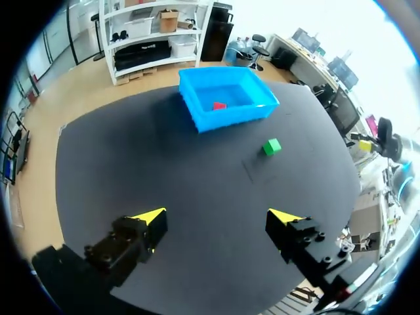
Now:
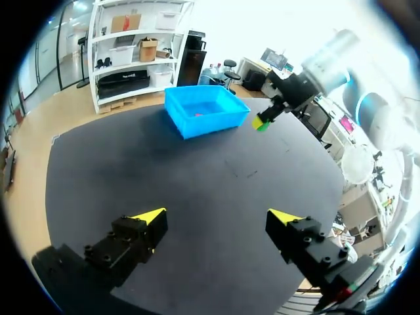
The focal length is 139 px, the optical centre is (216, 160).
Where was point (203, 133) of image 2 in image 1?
[221, 125]
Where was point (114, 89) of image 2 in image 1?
[132, 61]
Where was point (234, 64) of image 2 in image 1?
[263, 40]
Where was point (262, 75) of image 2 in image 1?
[293, 54]
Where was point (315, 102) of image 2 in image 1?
[344, 94]
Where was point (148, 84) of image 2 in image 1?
[170, 55]
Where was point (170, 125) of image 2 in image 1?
[185, 112]
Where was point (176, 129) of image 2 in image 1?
[190, 119]
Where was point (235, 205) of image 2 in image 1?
[243, 213]
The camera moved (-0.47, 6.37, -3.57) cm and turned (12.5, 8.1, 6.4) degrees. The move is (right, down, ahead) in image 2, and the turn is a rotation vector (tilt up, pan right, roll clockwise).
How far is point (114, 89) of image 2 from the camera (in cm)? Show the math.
Match in image 1: (132, 61)
Lens distortion: too large to triangulate
Depth ≈ 115.0 cm
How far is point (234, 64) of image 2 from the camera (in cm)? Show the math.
Match in image 1: (263, 40)
Lens distortion: too large to triangulate
Depth ≈ 203.2 cm
